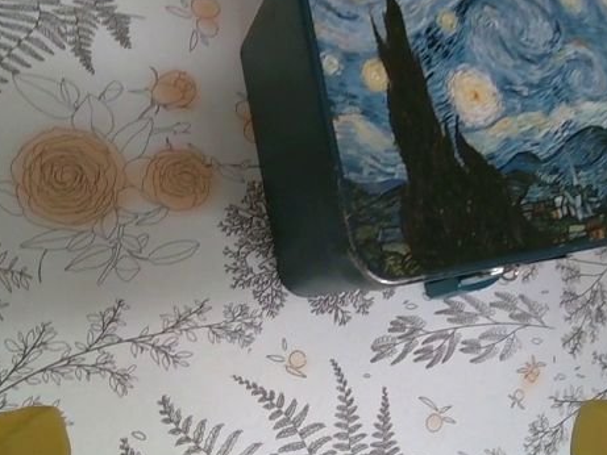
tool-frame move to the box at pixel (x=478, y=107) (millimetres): right by 57; up by 35; forward by 115
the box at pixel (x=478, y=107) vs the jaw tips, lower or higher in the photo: higher
